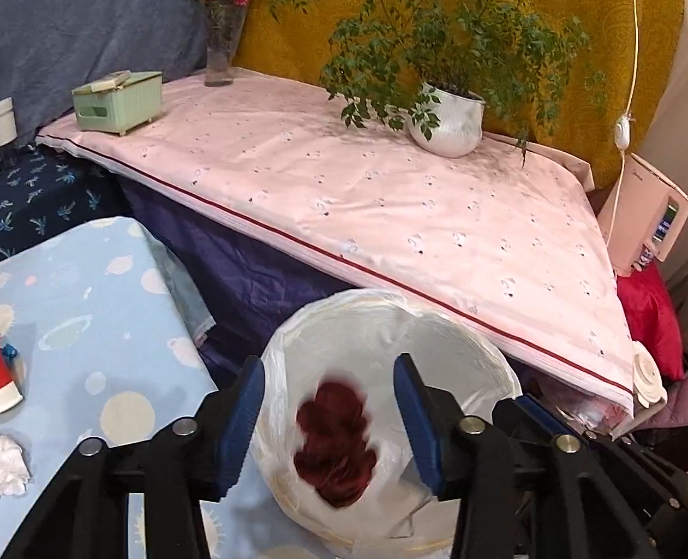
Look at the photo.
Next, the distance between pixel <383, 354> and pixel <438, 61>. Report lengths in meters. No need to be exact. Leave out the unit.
0.61
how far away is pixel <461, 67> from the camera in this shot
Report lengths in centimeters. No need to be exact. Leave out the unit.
58
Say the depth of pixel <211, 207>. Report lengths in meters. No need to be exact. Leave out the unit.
0.42
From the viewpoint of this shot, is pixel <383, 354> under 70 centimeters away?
yes
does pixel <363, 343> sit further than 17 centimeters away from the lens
yes
